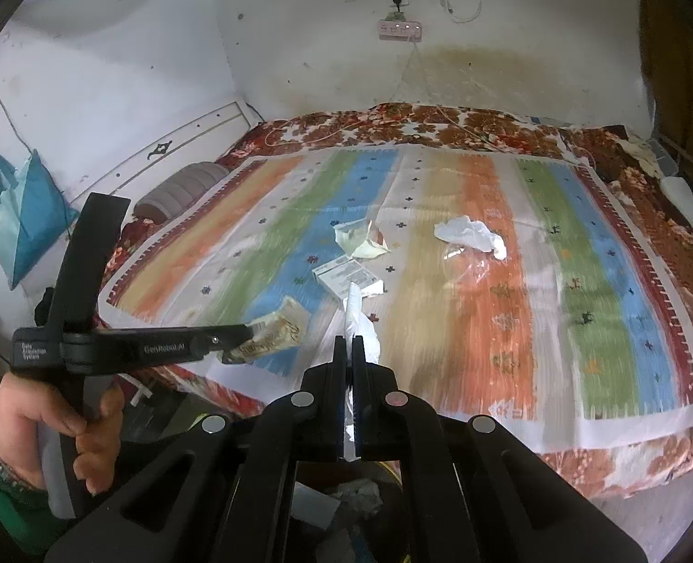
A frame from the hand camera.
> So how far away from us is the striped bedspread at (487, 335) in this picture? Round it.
About 14in.
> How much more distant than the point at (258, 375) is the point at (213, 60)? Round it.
About 28in.
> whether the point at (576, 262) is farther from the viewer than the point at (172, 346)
Yep.
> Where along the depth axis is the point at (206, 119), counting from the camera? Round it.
About 45in.
